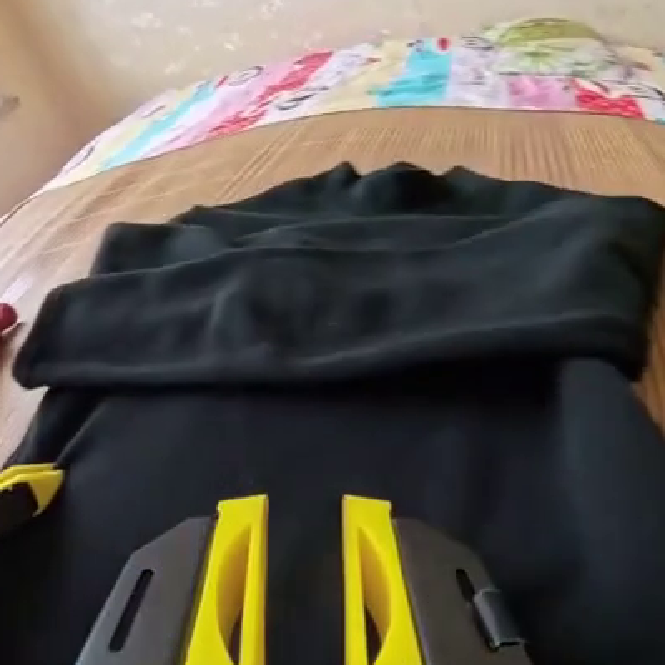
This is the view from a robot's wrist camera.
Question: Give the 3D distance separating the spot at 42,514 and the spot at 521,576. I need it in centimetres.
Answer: Roughly 27.6cm.

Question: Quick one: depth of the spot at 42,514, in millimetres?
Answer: Roughly 241mm from the viewpoint.

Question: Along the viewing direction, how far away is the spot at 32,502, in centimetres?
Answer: Looks like 23.0cm.

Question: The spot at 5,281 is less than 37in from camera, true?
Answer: Yes

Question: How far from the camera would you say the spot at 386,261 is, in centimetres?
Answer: 35.7cm or so.

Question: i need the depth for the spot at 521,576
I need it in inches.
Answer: 6.7in.

